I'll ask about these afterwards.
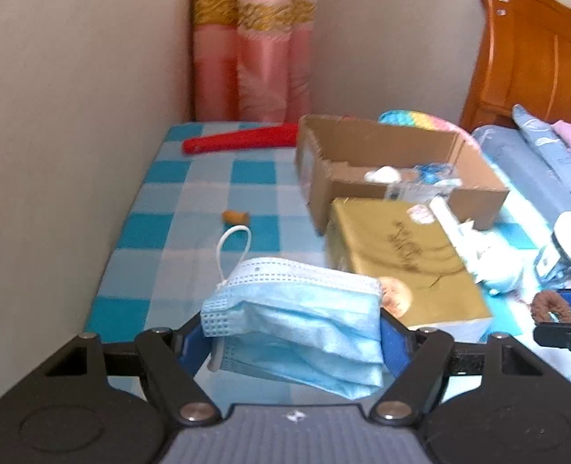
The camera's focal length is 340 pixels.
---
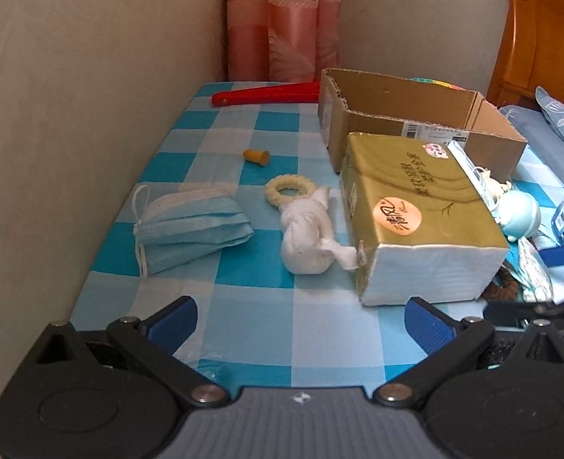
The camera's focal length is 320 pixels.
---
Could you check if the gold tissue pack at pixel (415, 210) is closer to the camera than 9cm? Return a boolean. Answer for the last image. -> False
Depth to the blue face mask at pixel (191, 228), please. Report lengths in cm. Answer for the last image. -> The camera is 21.2cm from the blue face mask at pixel (191, 228).
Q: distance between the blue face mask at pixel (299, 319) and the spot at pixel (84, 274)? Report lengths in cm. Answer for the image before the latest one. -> roughly 20.0cm
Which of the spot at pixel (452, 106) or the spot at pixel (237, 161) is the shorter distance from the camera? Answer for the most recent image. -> Should be the spot at pixel (237, 161).
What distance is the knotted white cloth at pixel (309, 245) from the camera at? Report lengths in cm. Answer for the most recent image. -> 19.5cm, roughly.
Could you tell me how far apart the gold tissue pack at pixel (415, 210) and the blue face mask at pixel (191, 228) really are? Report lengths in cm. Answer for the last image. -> roughly 14.6cm
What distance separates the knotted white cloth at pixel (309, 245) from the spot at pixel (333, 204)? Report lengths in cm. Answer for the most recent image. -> 8.9cm or so.
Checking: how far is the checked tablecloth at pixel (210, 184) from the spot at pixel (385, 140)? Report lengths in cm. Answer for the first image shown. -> About 22.2cm, straight-line.
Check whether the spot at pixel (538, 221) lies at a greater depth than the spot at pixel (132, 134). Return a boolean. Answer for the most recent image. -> False
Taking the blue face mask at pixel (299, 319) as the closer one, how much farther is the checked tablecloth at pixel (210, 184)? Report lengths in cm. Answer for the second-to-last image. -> Something like 25.8cm.
